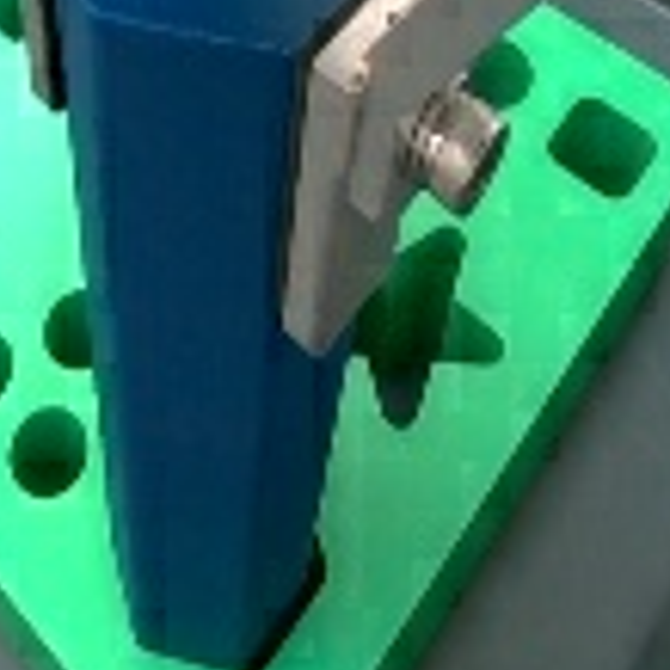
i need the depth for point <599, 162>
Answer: Its depth is about 0.345 m.
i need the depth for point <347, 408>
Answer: Its depth is about 0.273 m.
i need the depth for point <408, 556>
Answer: Its depth is about 0.255 m.
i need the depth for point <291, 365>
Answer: Its depth is about 0.155 m.
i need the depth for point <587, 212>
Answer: Its depth is about 0.310 m.
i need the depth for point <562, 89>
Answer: Its depth is about 0.333 m.
